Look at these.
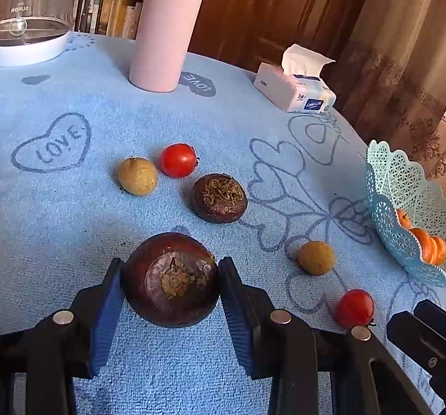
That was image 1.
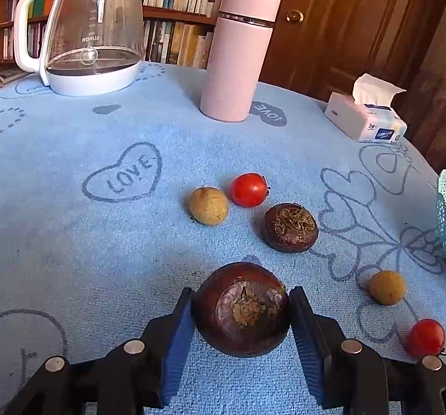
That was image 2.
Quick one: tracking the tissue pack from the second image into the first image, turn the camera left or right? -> left
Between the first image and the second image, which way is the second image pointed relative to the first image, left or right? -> left
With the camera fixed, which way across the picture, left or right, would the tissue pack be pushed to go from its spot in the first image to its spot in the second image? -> right
